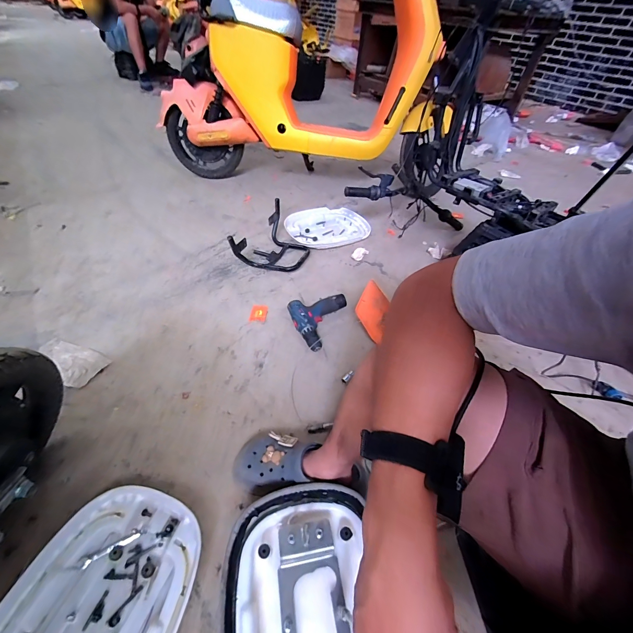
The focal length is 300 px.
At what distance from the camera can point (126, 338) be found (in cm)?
86.0

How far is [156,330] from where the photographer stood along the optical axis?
0.882m

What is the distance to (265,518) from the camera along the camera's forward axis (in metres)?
0.541

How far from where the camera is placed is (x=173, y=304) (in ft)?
3.117

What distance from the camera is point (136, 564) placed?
1.731ft

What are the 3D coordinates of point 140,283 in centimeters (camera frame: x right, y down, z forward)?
(-58.7, -11.1, 100.8)

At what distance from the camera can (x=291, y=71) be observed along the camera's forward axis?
1.287 m

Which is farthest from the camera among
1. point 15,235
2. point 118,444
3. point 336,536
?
point 15,235

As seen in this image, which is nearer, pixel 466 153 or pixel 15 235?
pixel 15 235

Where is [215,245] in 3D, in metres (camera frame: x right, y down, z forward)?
(-0.398, -0.278, 1.187)

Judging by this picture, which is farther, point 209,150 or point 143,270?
point 209,150

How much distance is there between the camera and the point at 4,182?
140.9 centimetres

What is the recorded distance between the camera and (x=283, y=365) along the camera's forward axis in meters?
0.833

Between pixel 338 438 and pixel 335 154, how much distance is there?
4.486 ft

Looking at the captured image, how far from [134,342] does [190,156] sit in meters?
1.111

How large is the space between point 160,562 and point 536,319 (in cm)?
68.6

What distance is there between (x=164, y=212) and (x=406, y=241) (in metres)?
1.038

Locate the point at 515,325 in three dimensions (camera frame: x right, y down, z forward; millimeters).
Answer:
(153, 7, 233)

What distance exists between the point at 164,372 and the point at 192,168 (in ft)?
3.943

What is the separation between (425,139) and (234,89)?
0.938 metres

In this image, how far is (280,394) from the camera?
2.544 ft

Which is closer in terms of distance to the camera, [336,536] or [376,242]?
[336,536]

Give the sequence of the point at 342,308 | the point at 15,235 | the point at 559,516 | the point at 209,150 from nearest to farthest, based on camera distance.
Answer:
the point at 559,516, the point at 342,308, the point at 15,235, the point at 209,150
